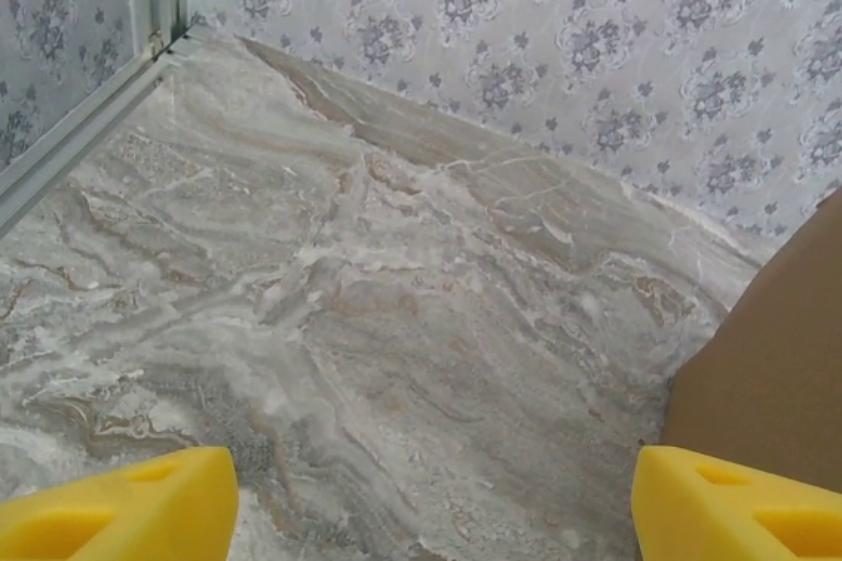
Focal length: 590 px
[request] Distance the end effector must still advance to come level with the cardboard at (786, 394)? (in inches) Return JSON.
[reply] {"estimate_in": 5.1}
[request] Horizontal alignment with the cardboard requires moving which way, left or right? Return JSON.
[reply] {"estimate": "right"}
